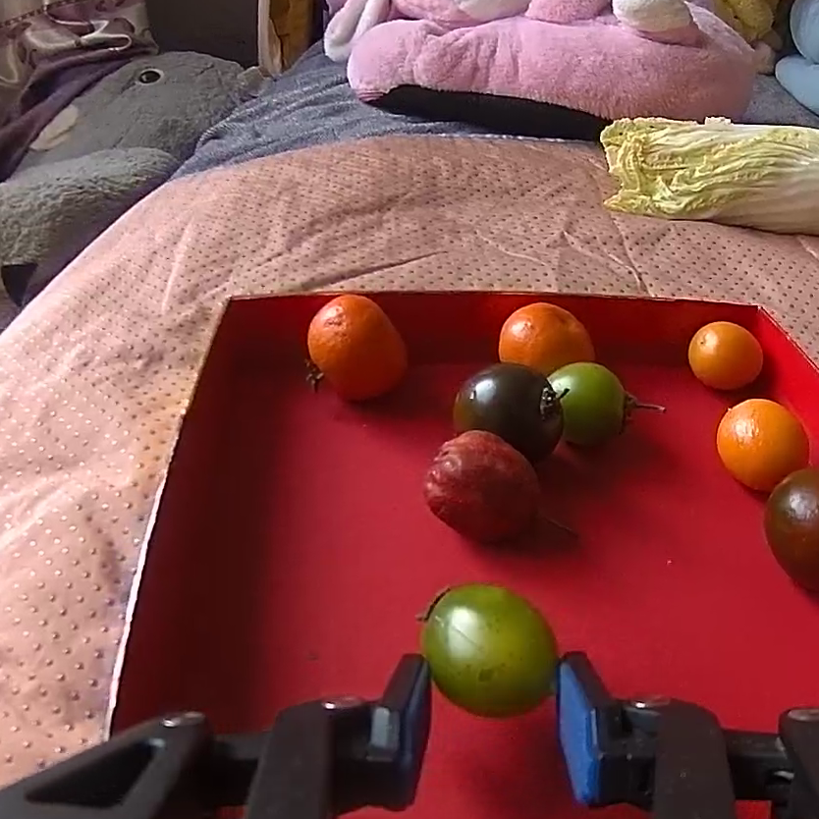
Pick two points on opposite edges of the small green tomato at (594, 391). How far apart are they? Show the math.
True span ~ 3.0 cm
Endpoints: (578, 362), (618, 433)
Span in pixels = sqrt((618 - 578)**2 + (433 - 362)**2) = 81 px
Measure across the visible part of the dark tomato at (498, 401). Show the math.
True span ~ 3.6 cm
Endpoints: (462, 386), (562, 429)
Span in pixels = sqrt((562 - 462)**2 + (429 - 386)**2) = 109 px
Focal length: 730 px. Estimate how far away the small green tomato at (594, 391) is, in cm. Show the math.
Distance = focal length * true span / span in pixels = 730 * 3.0 / 81 = 27.0 cm
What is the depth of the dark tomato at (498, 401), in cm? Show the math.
Distance = focal length * true span / span in pixels = 730 * 3.6 / 109 = 24.1 cm
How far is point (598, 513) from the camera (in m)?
0.246
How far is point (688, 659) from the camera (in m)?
0.202
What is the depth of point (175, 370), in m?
0.285
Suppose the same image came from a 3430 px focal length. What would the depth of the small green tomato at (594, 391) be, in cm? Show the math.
Distance = focal length * true span / span in pixels = 3430 * 3.0 / 81 = 127.0 cm
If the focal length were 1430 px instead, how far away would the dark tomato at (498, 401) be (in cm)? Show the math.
Distance = focal length * true span / span in pixels = 1430 * 3.6 / 109 = 47.2 cm
